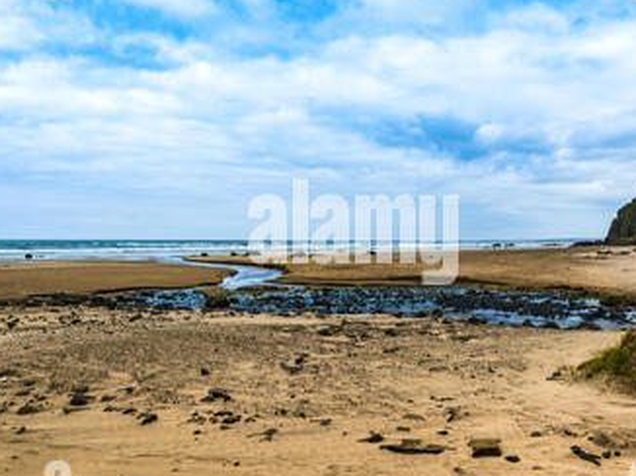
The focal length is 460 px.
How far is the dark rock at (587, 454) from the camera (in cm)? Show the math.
Edge pixels: (570, 448), (601, 463)
Actual size: about 43.8 cm
Size in the image = sqrt((601 - 570)^2 + (463 - 448)^2) = 34 px
Depth = focal length * actual size / size in the image = 460 * 43.8 / 34 = 592.6 cm
